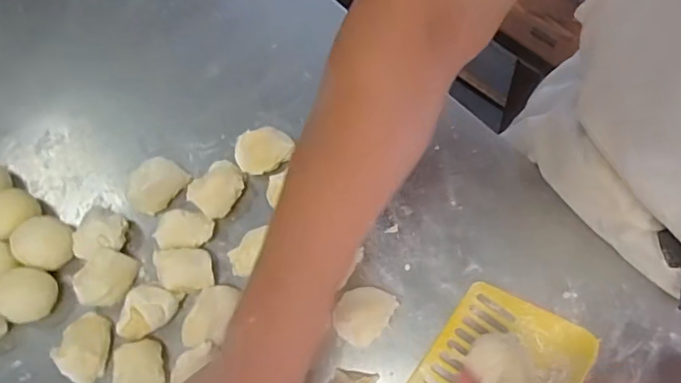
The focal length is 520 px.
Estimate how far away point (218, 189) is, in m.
0.46
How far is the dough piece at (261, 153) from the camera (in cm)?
48.8
